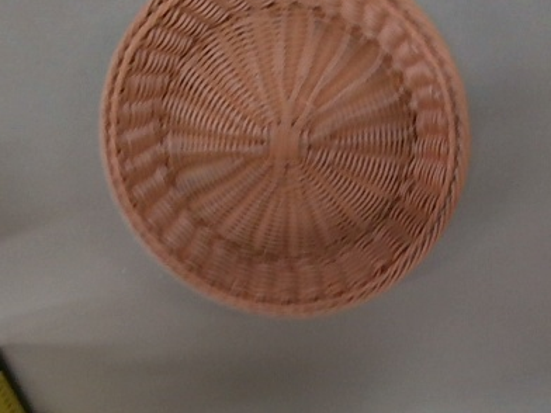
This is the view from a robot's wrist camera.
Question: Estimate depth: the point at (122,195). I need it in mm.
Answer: 467 mm.

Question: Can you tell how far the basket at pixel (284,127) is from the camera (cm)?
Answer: 47.8 cm.

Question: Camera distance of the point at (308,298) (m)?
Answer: 0.485 m.

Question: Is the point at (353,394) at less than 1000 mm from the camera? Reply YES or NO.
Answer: YES.

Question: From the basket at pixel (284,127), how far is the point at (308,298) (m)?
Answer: 0.152 m.

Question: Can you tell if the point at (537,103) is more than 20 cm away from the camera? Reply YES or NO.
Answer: YES.

